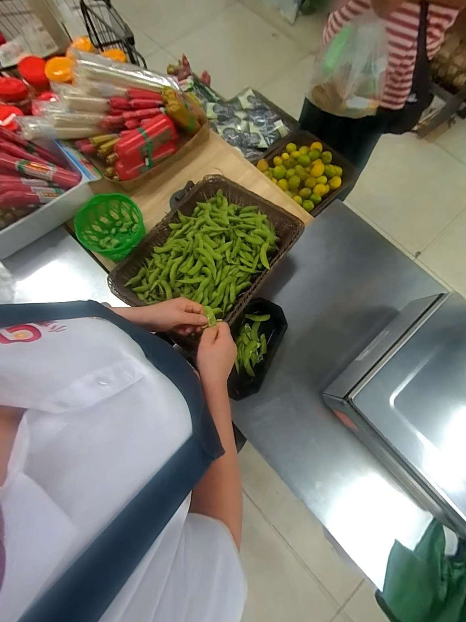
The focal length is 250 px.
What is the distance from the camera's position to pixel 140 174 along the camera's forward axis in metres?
0.67

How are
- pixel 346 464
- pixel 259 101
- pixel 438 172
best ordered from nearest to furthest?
1. pixel 346 464
2. pixel 259 101
3. pixel 438 172

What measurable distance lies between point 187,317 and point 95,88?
597 mm

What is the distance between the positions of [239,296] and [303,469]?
38.3cm

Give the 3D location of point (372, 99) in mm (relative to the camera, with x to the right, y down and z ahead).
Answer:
(390, -592, 713)

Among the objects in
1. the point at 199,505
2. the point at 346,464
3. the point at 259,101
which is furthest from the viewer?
the point at 259,101

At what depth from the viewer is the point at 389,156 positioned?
145.9cm

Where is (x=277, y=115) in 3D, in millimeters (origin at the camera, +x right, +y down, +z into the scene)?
(177, -773, 1006)

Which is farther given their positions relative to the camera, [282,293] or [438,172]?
[438,172]

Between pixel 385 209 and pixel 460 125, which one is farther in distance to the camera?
pixel 460 125

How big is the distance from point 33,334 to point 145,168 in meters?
0.57

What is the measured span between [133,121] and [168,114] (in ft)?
0.29

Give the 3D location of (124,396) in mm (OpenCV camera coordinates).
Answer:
(-101, 80, 238)

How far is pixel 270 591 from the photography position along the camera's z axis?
1.19 metres

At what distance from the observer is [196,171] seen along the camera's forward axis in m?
0.72

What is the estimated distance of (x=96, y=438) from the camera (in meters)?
0.20

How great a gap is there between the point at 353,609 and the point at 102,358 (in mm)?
1560

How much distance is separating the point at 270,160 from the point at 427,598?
1.22 metres

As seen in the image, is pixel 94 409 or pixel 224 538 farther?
pixel 224 538

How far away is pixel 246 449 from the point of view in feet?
4.06

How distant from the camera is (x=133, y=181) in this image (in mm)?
674

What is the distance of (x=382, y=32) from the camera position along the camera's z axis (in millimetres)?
612

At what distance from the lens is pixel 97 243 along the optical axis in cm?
62.8
